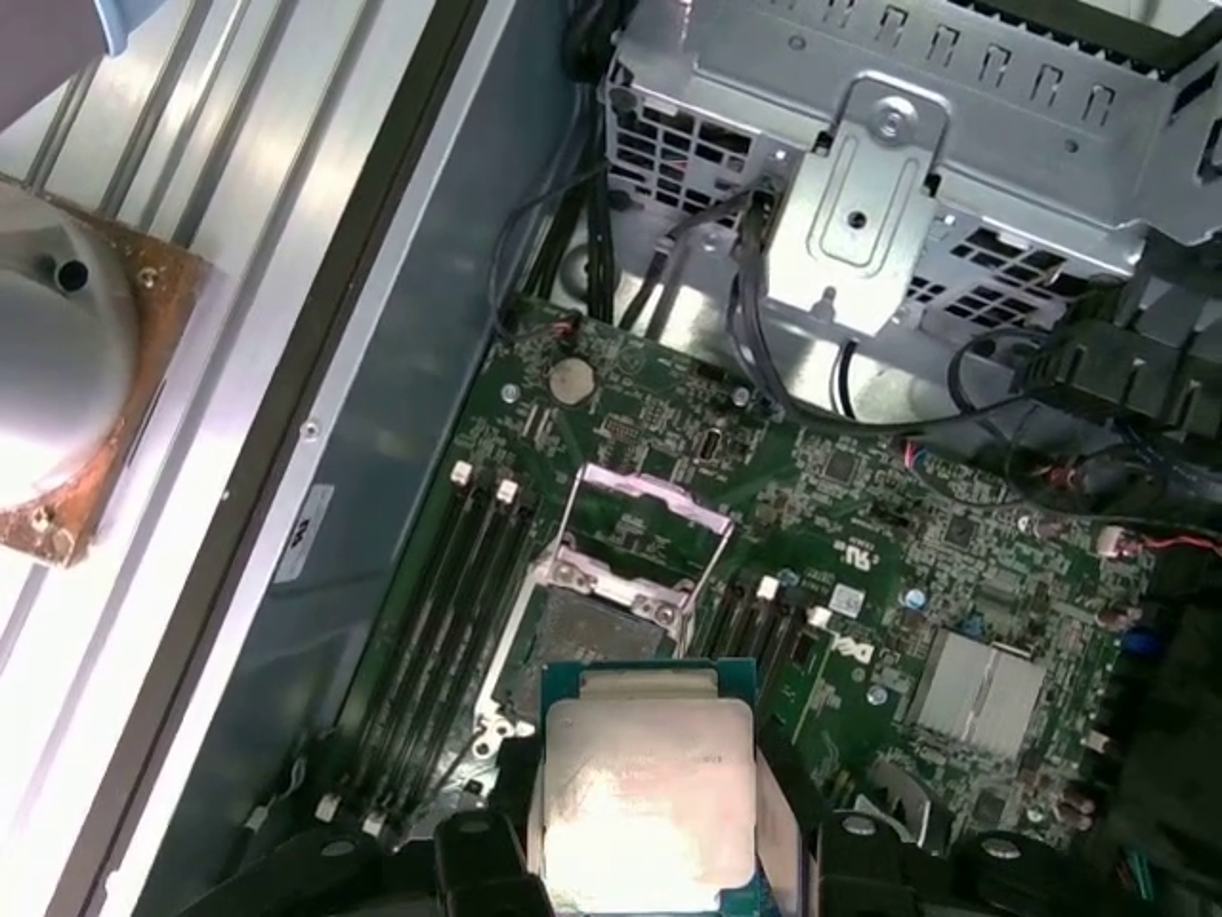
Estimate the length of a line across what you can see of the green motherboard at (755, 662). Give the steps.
Actual size ≈ 30.1 cm
Edge pixels: (409, 541), (1074, 774)
Apparent size = √((1074 - 409)² + (774 - 541)²) = 705 px
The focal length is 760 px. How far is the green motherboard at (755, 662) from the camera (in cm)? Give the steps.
Depth = focal length × actual size / apparent size = 760 × 30.1 / 705 = 32.4 cm
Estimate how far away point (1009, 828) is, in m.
0.318
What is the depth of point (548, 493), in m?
0.330
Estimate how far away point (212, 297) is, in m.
0.360
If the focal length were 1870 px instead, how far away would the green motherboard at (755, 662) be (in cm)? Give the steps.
Depth = focal length × actual size / apparent size = 1870 × 30.1 / 705 = 79.8 cm
